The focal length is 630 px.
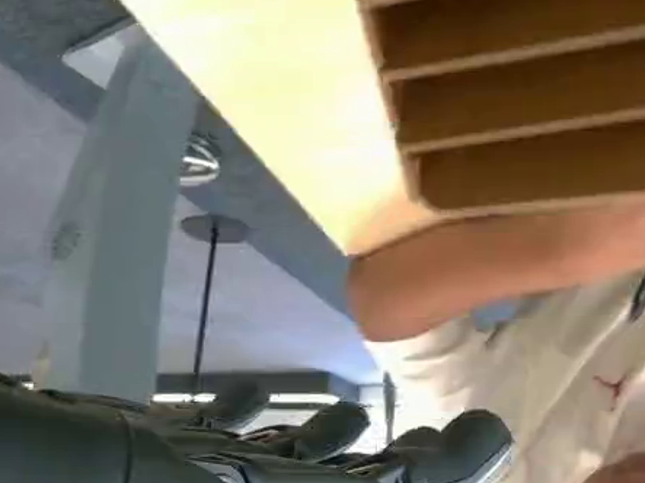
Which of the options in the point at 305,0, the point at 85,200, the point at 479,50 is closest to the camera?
the point at 479,50

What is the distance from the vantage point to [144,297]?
133.8 cm

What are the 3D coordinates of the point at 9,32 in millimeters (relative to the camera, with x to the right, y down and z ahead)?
(-733, -488, 1491)

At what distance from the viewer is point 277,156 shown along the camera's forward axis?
18.98 inches

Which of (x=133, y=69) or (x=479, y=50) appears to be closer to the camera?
(x=479, y=50)

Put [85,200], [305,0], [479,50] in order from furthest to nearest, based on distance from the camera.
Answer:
1. [85,200]
2. [305,0]
3. [479,50]

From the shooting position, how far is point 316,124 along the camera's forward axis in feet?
1.447

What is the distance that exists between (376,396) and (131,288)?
503.4 cm

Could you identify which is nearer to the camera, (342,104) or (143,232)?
(342,104)

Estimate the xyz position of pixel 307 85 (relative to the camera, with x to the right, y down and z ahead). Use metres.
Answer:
(-0.009, -0.097, 0.400)

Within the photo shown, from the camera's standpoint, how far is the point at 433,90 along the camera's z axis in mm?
227

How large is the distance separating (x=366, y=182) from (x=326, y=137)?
2.89 inches

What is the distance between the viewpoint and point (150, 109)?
1.443 m

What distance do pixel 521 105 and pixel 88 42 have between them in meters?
1.481

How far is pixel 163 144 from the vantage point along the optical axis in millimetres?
1458

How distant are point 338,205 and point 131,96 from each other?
99.5 centimetres

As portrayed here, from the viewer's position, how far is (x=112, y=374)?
1.228m

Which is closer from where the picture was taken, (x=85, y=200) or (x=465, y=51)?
(x=465, y=51)

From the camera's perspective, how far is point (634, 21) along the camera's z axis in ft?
0.606

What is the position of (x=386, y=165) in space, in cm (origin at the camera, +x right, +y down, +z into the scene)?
(4.9, -5.8, 48.9)

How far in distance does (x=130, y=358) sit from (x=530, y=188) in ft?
3.854

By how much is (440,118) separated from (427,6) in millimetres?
36

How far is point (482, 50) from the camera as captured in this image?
0.650ft
